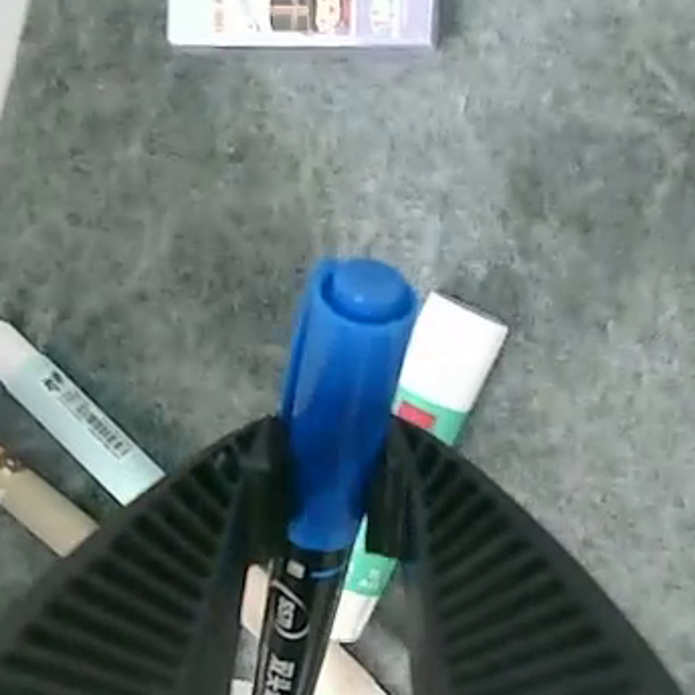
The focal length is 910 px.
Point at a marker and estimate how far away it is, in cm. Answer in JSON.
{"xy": [29, 374], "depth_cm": 23.0}
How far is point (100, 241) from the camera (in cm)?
23.1
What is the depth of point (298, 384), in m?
0.121
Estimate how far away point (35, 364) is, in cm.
23.1
